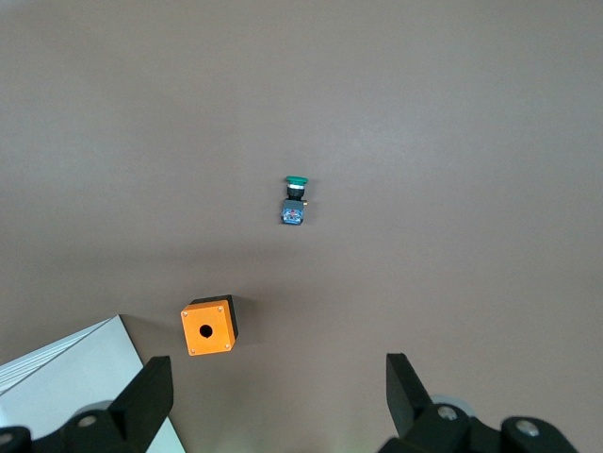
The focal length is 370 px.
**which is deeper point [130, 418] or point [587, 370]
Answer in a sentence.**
Point [587, 370] is farther.

